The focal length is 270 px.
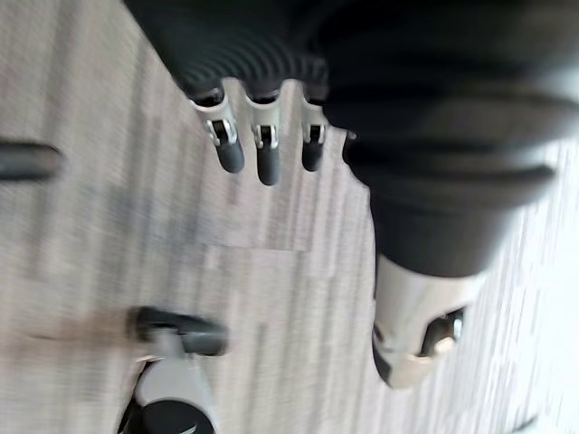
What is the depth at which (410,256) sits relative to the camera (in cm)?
6.1

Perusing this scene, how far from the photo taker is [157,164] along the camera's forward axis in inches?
20.37

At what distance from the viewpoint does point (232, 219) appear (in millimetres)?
587

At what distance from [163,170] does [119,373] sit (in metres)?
0.391

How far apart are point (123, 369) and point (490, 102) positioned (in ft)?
2.167

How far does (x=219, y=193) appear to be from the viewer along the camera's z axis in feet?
1.875

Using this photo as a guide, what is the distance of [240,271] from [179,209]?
0.603 ft

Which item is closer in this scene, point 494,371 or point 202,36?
point 202,36

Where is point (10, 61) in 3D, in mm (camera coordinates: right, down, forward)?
(-442, -250, 411)

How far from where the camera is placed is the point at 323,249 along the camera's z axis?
709 millimetres

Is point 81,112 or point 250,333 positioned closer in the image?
point 81,112

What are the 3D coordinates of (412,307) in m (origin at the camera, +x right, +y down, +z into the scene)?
(0.028, 0.020, 0.066)

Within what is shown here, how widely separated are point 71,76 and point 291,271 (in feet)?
1.812

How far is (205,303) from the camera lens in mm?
576

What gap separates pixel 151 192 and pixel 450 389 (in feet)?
3.950

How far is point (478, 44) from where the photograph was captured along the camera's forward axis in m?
0.041

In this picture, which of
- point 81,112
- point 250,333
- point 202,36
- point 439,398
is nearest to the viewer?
point 202,36

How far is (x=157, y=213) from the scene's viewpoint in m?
0.523

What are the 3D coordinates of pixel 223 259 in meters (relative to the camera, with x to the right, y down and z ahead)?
(-0.158, 0.076, 0.587)

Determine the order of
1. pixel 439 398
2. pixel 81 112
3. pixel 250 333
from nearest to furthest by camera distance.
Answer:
pixel 81 112
pixel 250 333
pixel 439 398

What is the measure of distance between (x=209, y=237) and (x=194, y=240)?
3.0cm

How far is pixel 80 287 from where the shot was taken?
0.479 m

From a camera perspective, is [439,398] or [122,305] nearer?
[122,305]
